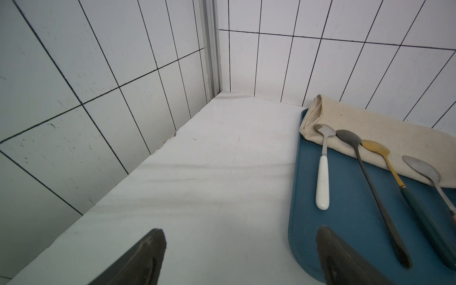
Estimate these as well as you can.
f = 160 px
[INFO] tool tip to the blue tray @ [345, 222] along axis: 6.9 cm
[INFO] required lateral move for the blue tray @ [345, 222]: right
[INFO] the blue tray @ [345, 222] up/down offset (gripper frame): down by 8.0 cm
